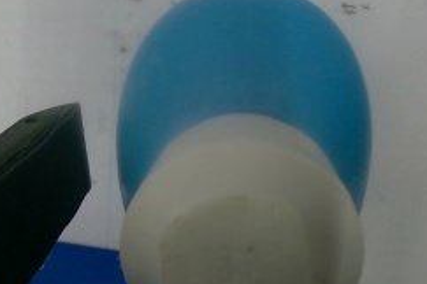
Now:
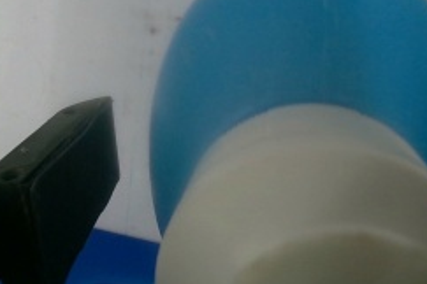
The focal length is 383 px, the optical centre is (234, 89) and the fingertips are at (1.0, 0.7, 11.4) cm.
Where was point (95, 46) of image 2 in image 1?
[67, 66]
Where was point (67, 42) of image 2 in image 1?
[39, 64]
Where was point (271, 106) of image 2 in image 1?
[210, 116]
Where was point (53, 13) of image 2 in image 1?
[24, 36]
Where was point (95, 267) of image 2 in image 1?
[79, 282]
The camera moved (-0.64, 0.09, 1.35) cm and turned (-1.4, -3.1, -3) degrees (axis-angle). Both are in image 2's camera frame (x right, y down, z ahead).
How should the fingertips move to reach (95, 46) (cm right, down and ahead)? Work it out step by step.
In image 1: (67, 66)
Lens distortion: small
With the camera's turn undone = (67, 66) rotated by (1.4, 3.1, 3) degrees = (92, 49)
Disparity in x = 92 − 95 = -3 px, too small to triangulate
Depth by eye ≈ 22.9 cm
Right of the camera = (x − centre x) × depth / focal length = (95 − 234) × 22.9 / 383 = -8.3 cm
Down from the camera = (y − centre y) × depth / focal length = (46 − 89) × 22.9 / 383 = -2.6 cm
Offset = (right, down, depth) − fingertips = (-8.3, -2.6, 22.9) − (1.0, 0.7, 11.4) = (-9.3, -3.3, 11.5) cm
Is that point where the fingertips would close? no
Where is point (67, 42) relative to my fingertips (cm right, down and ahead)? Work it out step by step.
In image 1: (39, 64)
Lens distortion: small
With the camera's turn undone = (39, 64) rotated by (1.4, 3.1, 3) degrees = (66, 46)
Disparity in y = 46 − 42 = 4 px, too small to triangulate
Depth by eye ≈ 23.0 cm
Right of the camera = (x − centre x) × depth / focal length = (67 − 234) × 23.0 / 383 = -10.0 cm
Down from the camera = (y − centre y) × depth / focal length = (42 − 89) × 23.0 / 383 = -2.8 cm
Offset = (right, down, depth) − fingertips = (-10.0, -2.8, 23.0) − (1.0, 0.7, 11.4) = (-11.0, -3.5, 11.6) cm
Is that point where the fingertips would close? no
